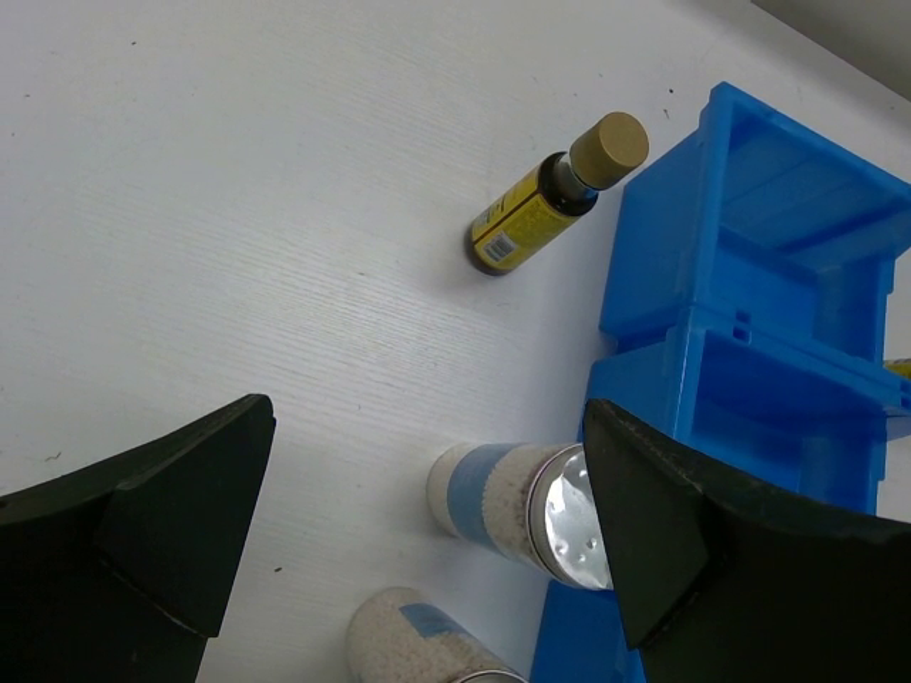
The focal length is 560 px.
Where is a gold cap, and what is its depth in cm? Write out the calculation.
Position in the image: (612, 148)
Edge pixels: (592, 129), (628, 173)
Size in pixels = √((628 - 592)² + (173 - 129)²) = 57 px
Real size ≈ 2.6 cm
Distance from the camera = focal length × real size / size in pixels = 560 × 2.6 / 57 = 25.5 cm
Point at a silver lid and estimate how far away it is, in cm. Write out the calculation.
Position in the image: (564, 527)
Edge pixels: (550, 462), (577, 585)
Size in pixels = √((577 - 550)² + (585 - 462)²) = 126 px
Real size ≈ 4.8 cm
Distance from the camera = focal length × real size / size in pixels = 560 × 4.8 / 126 = 21.3 cm
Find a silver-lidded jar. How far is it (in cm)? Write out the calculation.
Position in the image: (517, 498)
Edge pixels: (519, 444), (519, 559)
Size in pixels = 559 - 444 = 115 px
Real size ≈ 5.1 cm
Distance from the camera = focal length × real size / size in pixels = 560 × 5.1 / 115 = 24.8 cm
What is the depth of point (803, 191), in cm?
40.8
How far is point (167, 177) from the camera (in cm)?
33.4
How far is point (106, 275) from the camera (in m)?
0.31
